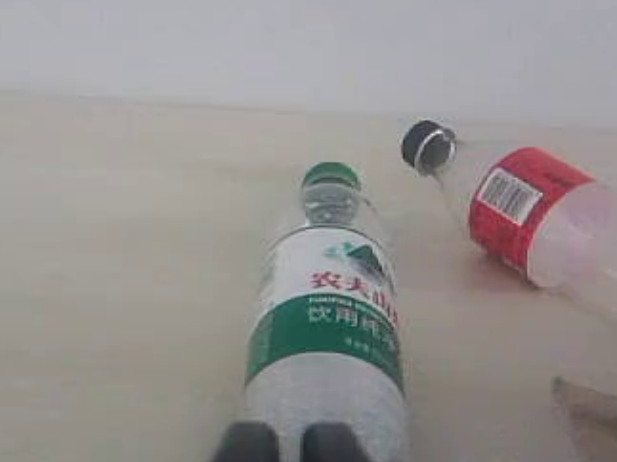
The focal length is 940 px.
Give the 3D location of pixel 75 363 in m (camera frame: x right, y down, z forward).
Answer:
(-0.106, 0.061, 0.427)

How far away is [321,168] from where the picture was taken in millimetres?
493

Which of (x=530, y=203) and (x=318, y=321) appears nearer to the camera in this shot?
(x=318, y=321)

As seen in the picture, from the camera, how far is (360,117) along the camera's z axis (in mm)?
693

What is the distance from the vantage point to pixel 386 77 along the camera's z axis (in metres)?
0.69

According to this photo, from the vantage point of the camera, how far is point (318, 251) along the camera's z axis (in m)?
0.40

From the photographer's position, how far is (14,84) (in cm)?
69.4

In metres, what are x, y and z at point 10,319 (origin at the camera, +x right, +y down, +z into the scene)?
(-0.145, 0.043, 0.455)

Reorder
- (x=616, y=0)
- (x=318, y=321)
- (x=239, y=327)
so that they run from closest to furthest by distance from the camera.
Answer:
(x=318, y=321) < (x=239, y=327) < (x=616, y=0)

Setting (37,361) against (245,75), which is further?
(245,75)

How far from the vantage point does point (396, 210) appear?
0.57 meters

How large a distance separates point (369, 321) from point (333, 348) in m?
0.03

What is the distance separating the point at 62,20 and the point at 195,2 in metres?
0.10

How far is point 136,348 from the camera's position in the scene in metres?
0.44

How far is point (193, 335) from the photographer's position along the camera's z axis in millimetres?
451

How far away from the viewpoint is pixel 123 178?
592 mm

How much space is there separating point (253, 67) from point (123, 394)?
1.114 ft

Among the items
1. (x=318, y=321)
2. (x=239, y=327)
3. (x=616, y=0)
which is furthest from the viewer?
(x=616, y=0)

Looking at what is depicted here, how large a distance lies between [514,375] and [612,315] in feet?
0.24

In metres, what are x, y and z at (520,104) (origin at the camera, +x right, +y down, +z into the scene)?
(0.157, -0.094, 0.704)

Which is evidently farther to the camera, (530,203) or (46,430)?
(530,203)

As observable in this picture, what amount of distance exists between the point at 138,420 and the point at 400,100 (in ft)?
1.25

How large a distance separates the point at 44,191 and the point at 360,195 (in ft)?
0.71
